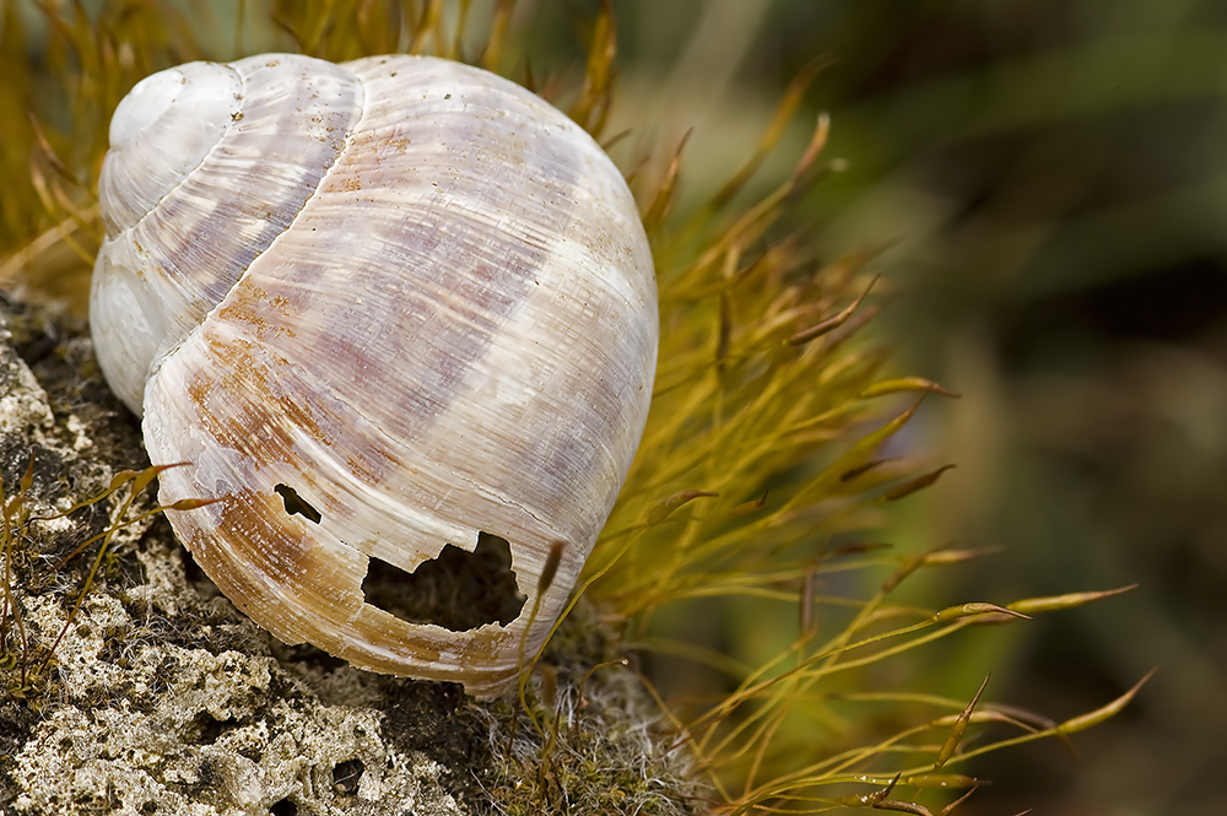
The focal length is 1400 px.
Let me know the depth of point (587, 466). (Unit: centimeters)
7.6cm
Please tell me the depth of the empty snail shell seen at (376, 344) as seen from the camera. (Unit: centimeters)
7.3cm
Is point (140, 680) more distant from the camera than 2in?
yes
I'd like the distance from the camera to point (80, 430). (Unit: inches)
3.3in
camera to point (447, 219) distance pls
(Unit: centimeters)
7.6cm
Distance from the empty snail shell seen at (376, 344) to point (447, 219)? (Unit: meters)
0.008m
